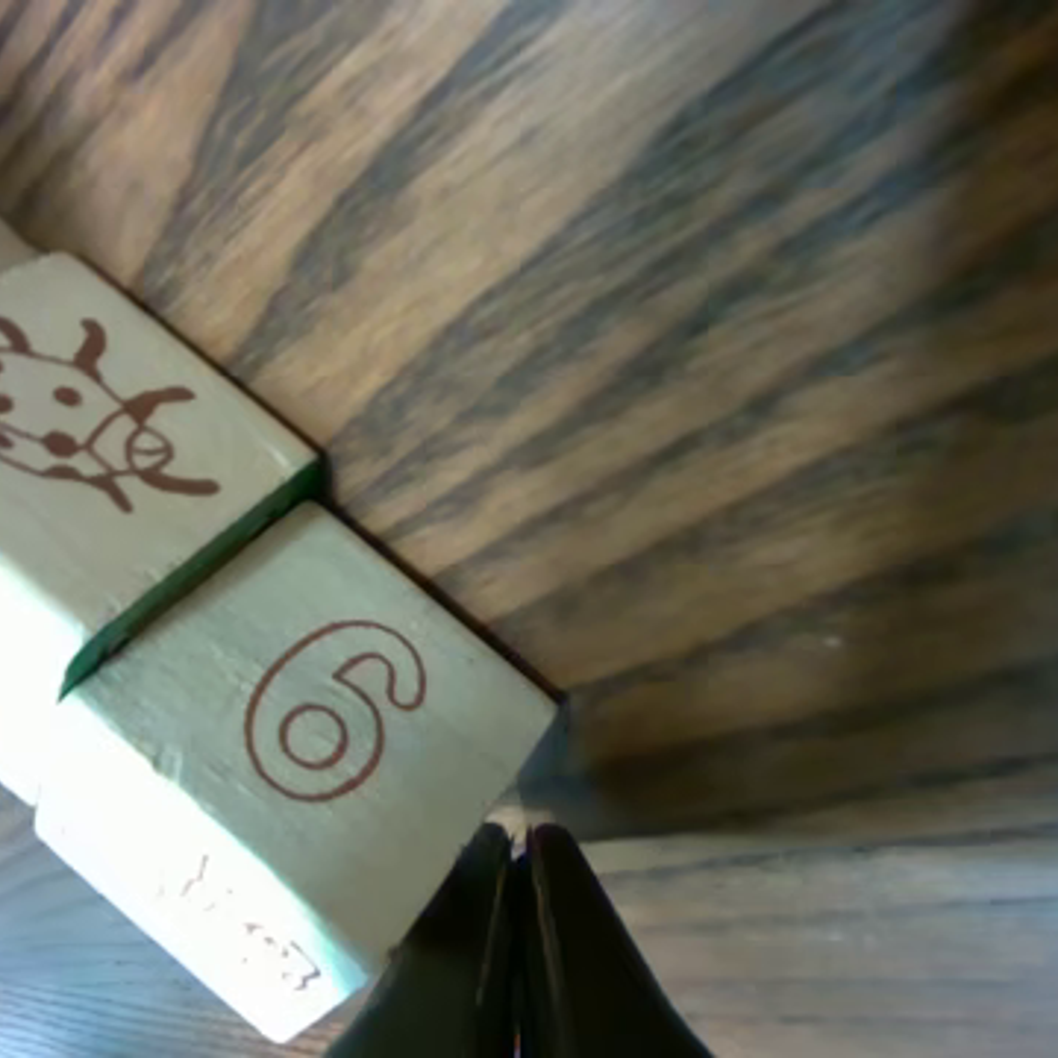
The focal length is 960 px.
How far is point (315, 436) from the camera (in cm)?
8.5
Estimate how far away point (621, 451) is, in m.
0.071
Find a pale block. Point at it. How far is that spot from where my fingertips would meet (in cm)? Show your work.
Where the fingertips would meet: pixel (509, 875), depth ≈ 9.5 cm
Pale block: pixel (295, 745), depth ≈ 7.7 cm
Forward = object depth - fingertip depth = 7.7 - 9.5 = -1.8 cm
Right of the fingertips ≈ -1.7 cm
Down from the fingertips ≈ -1.7 cm
Distance = √(forward² + right² + down²) = √((-1.8)² + (-1.7)² + (-1.7)²) = 3.0 cm
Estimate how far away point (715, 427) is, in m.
0.066
